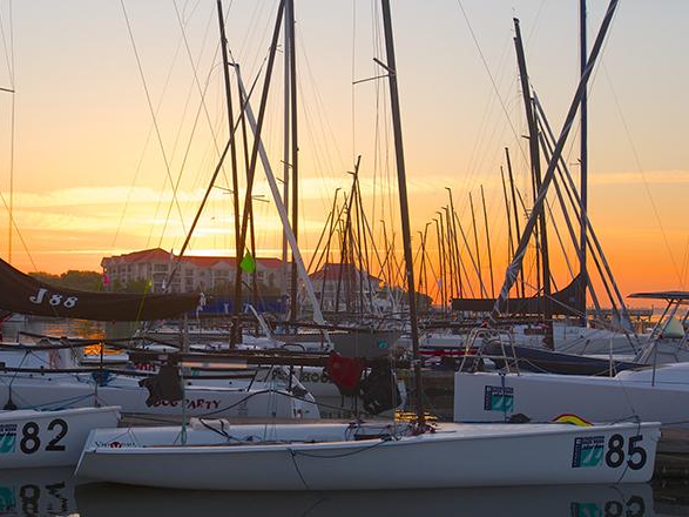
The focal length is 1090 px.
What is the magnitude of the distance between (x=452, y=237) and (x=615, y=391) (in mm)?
48751

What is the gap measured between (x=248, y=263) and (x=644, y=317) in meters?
28.8

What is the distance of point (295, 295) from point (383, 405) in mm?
15218

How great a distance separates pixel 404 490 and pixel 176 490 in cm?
308

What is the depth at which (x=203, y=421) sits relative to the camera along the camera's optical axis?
16.1 metres

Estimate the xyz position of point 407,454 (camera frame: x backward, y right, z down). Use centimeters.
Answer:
(-1457, 84, 260)

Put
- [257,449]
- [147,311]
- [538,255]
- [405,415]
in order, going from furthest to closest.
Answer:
[538,255] → [405,415] → [147,311] → [257,449]

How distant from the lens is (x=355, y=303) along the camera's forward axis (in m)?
53.9

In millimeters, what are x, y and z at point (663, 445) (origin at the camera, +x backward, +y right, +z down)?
(-16435, 4787, 2807)

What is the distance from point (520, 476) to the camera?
48.8ft

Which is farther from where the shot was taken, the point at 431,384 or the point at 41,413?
the point at 431,384

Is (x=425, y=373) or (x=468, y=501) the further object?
(x=425, y=373)

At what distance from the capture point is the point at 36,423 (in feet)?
52.8

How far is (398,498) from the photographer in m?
14.5

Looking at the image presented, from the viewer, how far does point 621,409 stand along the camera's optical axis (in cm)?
1759

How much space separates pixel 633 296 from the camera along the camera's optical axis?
19830 mm

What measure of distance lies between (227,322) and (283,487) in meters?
35.9

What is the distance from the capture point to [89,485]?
50.0 feet

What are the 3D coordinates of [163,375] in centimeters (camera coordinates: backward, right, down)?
(-1605, -266, 172)

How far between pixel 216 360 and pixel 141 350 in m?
4.15

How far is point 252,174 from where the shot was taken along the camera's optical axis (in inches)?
1105

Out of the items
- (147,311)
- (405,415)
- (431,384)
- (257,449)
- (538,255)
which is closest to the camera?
(257,449)

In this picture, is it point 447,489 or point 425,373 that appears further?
point 425,373
